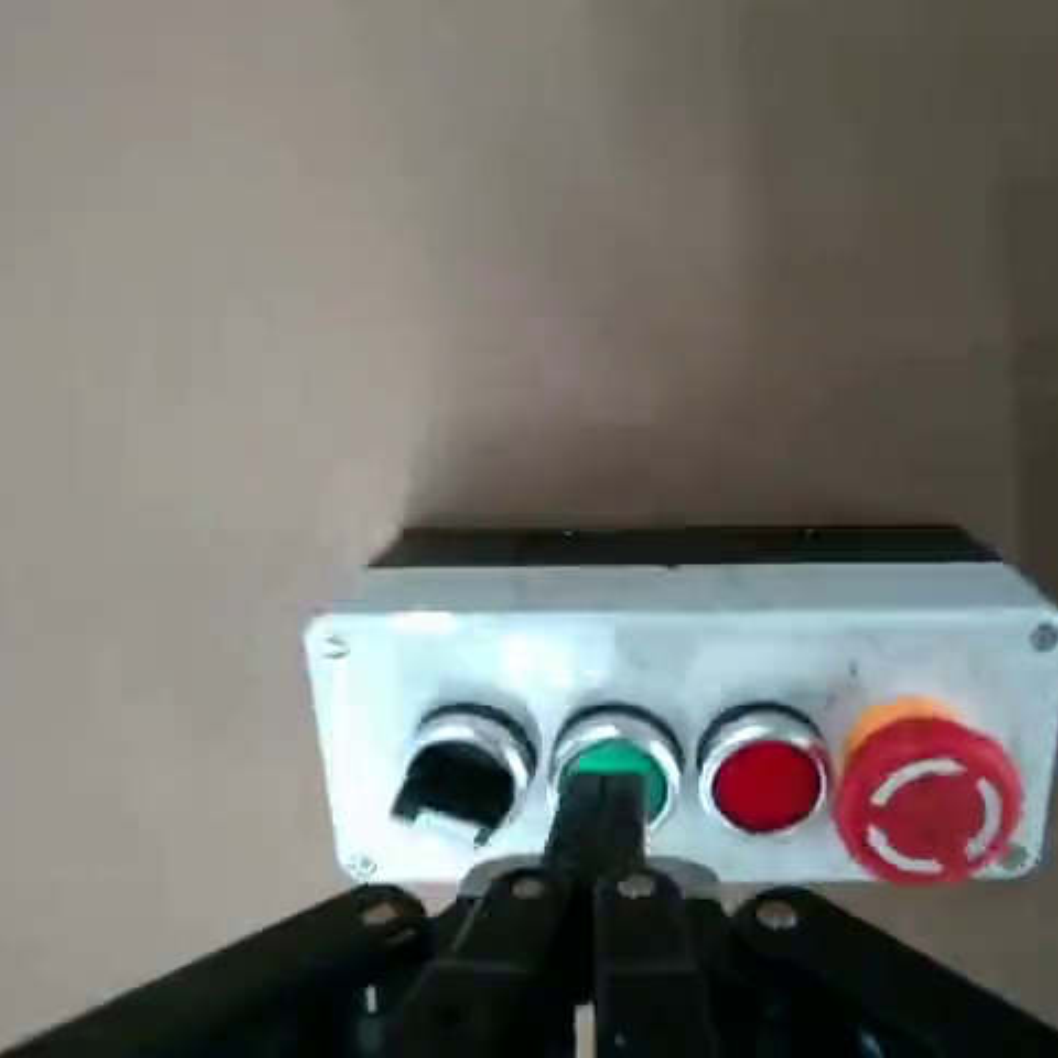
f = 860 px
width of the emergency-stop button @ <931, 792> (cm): 3.8
